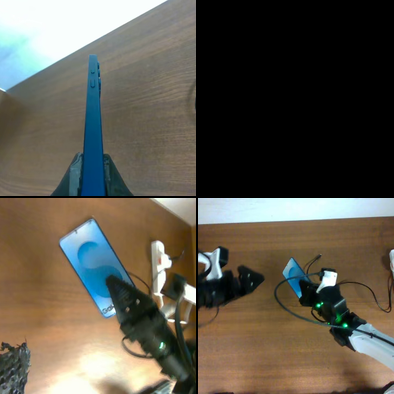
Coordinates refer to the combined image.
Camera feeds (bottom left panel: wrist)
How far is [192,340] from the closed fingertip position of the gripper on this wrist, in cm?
21.0

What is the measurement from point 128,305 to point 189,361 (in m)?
0.122

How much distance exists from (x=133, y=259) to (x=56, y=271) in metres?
0.294

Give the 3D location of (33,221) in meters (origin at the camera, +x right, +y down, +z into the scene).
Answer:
(-0.139, -0.161, 0.397)

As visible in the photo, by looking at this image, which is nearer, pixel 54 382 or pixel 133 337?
pixel 133 337

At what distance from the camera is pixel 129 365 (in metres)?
0.559

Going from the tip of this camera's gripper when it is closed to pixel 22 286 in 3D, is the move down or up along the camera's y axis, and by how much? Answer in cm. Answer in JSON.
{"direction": "up", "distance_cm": 5.3}

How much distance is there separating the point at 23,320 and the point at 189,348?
0.310 meters

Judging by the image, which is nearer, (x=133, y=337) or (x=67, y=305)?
(x=133, y=337)

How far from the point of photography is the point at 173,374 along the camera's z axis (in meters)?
0.278

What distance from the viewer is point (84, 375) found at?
1.483 feet

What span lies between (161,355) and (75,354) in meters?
0.231

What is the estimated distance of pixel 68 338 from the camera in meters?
0.430

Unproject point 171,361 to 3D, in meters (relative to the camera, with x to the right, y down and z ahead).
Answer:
(0.117, 0.105, 0.272)

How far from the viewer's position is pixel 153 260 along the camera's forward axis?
2.177ft

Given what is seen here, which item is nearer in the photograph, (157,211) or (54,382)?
(54,382)

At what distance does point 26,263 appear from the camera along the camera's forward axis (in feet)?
1.251

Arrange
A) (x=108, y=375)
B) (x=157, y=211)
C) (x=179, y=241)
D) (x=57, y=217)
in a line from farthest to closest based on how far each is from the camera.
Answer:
1. (x=179, y=241)
2. (x=157, y=211)
3. (x=108, y=375)
4. (x=57, y=217)

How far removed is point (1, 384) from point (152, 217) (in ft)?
2.510

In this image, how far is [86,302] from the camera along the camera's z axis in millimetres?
469

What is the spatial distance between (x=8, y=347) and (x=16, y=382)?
285 millimetres

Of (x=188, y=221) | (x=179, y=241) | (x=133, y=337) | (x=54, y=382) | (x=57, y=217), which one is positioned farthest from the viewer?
(x=188, y=221)

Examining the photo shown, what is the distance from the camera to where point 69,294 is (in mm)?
440

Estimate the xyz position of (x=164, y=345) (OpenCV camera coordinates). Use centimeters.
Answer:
(10.5, 7.8, 27.0)

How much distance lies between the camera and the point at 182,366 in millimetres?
269

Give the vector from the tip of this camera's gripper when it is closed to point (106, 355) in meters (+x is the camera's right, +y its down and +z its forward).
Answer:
(0.018, 0.136, 0.407)

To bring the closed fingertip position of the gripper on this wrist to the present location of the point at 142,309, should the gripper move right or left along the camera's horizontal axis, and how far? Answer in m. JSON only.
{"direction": "right", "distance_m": 0.063}
